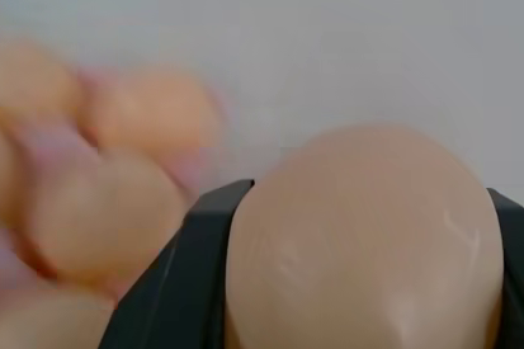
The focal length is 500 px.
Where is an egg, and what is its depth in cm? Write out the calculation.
Position in the image: (367, 259)
Edge pixels: (227, 296), (499, 296)
Size in the image = 499 - 227 = 272 px
True size ≈ 3.5 cm
Depth = focal length × true size / size in the image = 500 × 3.5 / 272 = 6.4 cm
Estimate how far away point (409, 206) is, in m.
0.07
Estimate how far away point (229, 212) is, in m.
0.07
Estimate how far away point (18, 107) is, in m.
0.16
